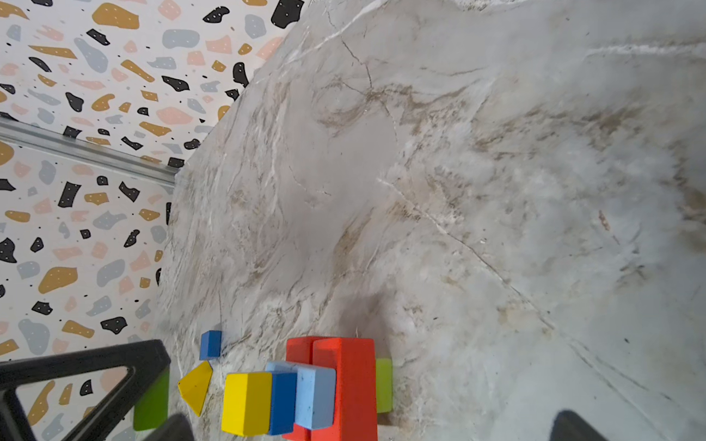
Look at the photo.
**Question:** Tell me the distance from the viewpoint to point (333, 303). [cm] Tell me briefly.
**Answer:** 30.6 centimetres or so.

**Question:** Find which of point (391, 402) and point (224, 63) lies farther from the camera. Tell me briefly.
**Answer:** Looks like point (224, 63).

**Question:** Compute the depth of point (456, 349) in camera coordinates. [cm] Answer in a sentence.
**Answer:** It's about 20.7 centimetres away.

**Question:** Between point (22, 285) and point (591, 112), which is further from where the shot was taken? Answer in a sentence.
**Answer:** Point (22, 285) is further.

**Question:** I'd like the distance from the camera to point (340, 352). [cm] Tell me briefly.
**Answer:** Approximately 21.8 centimetres.

